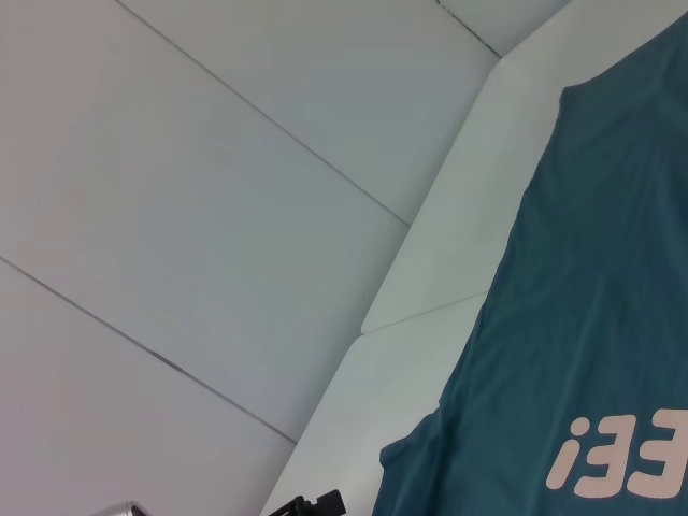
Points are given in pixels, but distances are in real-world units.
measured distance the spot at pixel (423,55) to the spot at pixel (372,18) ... 4.4 inches
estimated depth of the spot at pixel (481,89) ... 47.5 inches
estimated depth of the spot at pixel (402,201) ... 43.5 inches
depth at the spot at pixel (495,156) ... 36.2 inches
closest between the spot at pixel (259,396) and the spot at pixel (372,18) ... The spot at pixel (259,396)
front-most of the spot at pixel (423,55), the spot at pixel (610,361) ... The spot at pixel (610,361)
